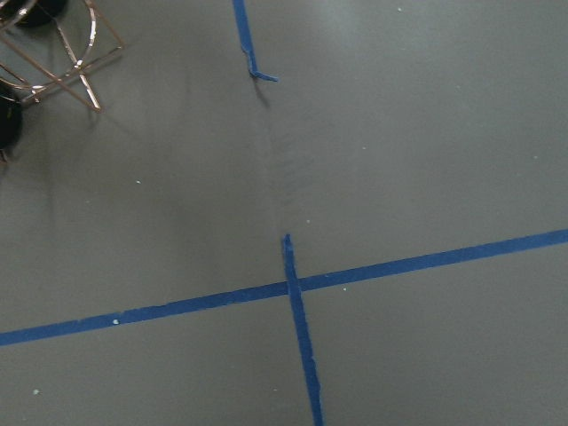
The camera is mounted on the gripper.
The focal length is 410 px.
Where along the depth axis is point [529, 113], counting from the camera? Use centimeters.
32.4cm
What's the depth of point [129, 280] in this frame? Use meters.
0.318m
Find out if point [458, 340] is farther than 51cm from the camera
No
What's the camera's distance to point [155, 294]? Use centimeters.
31.4cm
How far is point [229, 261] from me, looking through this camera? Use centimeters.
31.6cm
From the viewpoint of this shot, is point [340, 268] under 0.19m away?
No
